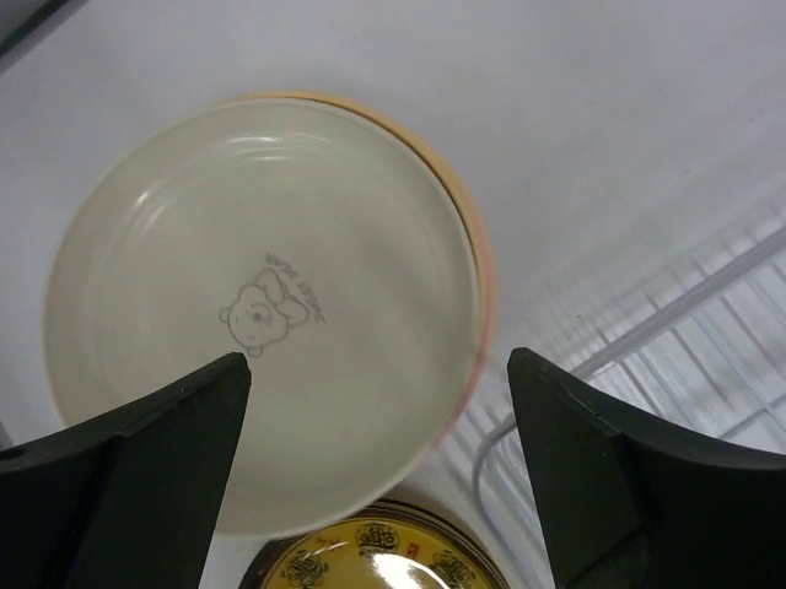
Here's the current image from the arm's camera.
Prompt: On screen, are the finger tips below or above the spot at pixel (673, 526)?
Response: In the 2D image, the finger tips are above the spot at pixel (673, 526).

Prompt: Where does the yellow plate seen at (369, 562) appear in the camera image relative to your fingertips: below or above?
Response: The yellow plate seen at (369, 562) appears below the fingertips in the camera image.

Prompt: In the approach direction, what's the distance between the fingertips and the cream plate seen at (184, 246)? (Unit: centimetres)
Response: About 10.5 centimetres, forward only.

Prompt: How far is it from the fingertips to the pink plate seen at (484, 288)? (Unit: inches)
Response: approx 3.7 inches

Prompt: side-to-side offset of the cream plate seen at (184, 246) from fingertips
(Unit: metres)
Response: Probably 0.104 metres left.

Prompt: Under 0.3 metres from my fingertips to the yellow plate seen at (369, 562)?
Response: Yes

